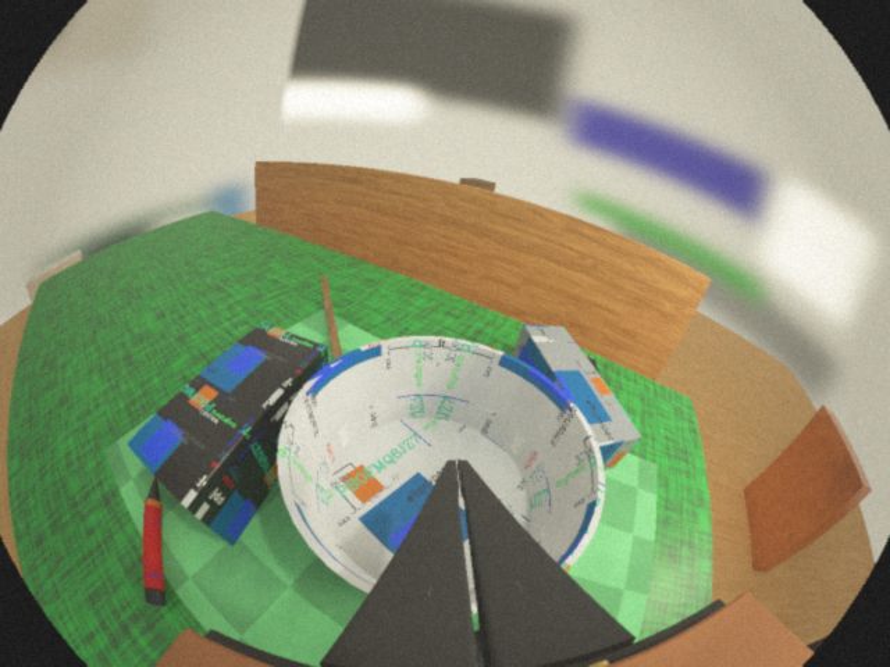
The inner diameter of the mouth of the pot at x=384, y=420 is 7 in.
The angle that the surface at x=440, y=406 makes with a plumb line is 9°.
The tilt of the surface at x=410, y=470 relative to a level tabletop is 0°.
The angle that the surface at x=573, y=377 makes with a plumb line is 90°.
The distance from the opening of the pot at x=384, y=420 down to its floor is 3 in.
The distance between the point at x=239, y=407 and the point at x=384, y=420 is 5 in.
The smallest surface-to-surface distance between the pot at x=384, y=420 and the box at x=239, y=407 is 1 in.
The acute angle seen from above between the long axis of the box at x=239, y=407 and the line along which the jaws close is 74°.
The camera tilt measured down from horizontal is 34°.
